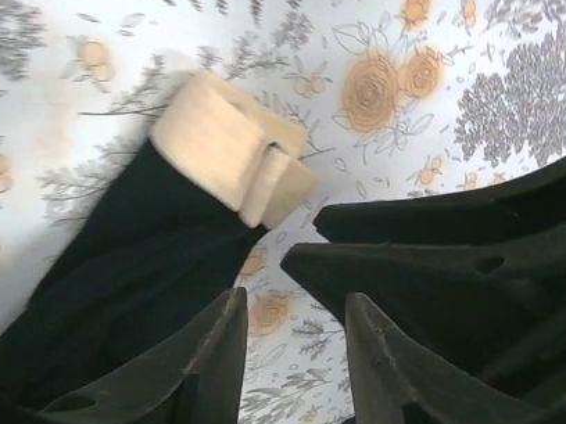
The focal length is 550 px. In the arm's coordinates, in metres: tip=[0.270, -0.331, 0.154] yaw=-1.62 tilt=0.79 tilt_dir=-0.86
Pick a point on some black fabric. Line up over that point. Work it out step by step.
Black fabric: at (161, 247)
Going straight down, the gripper lands at: (140, 201)
Offset right in the image ≈ 0.005 m
Offset up in the image ≈ -0.020 m
Image right, in the arm's axes = (cos(yaw), sin(yaw)) = (cos(-1.62), sin(-1.62)) = (-0.049, -0.999)
Image up, in the arm's axes = (-sin(yaw), cos(yaw)) = (0.999, -0.049)
Move = offset right · image right + offset up · image up = 0.005 · (-0.049, -0.999) + (-0.020) · (0.999, -0.049) = (-0.020, -0.004) m
New position = tip + move = (0.270, -0.331) + (-0.020, -0.004) = (0.250, -0.335) m
Distance to move = √((-0.020)² + (-0.004)²) = 0.02040 m
Already lined up (within 0.02 m)? 0.02040 ≥ 0.02, so no
